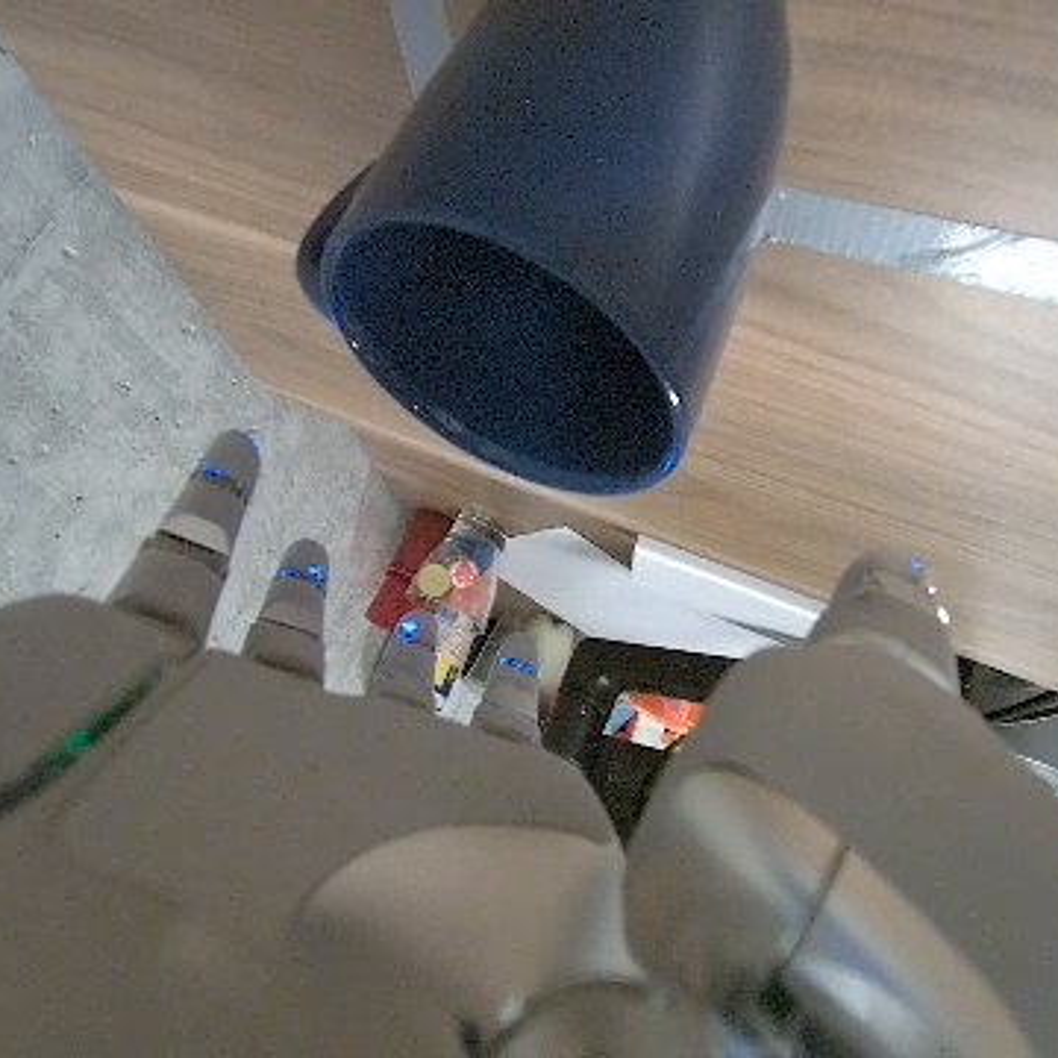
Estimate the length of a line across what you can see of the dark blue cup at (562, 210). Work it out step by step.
Physical span ≈ 7.3 cm
Endpoints: (382, 150), (744, 271)
Apparent span = √((744 - 382)² + (271 - 150)²) = 382 px
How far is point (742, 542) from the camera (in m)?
0.39
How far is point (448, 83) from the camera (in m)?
0.12
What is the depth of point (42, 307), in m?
0.34
